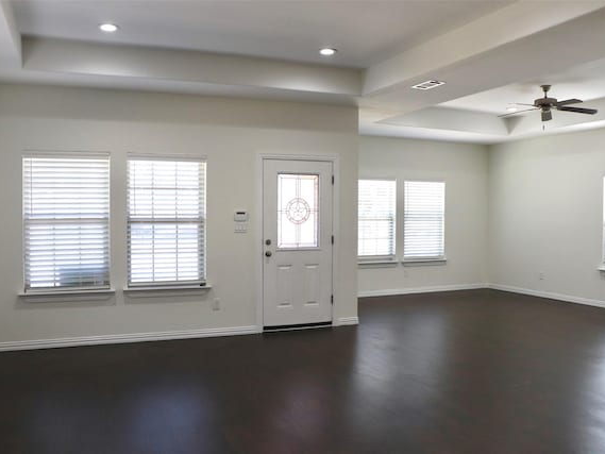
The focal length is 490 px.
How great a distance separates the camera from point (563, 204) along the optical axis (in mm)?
7833

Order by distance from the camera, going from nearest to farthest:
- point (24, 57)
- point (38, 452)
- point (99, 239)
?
point (38, 452)
point (24, 57)
point (99, 239)

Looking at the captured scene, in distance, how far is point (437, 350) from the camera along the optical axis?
16.4ft

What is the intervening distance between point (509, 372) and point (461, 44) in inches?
112

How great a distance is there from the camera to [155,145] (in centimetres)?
528

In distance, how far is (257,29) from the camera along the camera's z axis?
13.6ft

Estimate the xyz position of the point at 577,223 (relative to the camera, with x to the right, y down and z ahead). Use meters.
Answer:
(4.27, -0.05, 7.61)

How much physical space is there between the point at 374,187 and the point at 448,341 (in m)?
3.50

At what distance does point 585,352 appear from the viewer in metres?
4.93

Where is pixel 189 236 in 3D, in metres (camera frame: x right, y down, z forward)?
(-1.25, 0.11, 5.44)

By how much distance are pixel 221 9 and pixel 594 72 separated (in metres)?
4.18

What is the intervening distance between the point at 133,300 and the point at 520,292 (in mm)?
6511

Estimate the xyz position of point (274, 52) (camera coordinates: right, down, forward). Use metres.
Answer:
(-0.27, -1.69, 4.77)

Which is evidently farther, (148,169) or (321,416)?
(148,169)

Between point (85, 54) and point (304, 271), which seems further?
point (304, 271)

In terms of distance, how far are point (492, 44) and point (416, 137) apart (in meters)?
4.52

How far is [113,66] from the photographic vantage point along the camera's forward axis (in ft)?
15.0

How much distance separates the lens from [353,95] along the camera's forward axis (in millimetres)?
5383

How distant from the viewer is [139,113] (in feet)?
17.1

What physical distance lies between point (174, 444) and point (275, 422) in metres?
0.67

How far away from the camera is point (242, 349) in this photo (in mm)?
4995

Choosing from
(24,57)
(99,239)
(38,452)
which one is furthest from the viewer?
(99,239)

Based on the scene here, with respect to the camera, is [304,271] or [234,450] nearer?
[234,450]
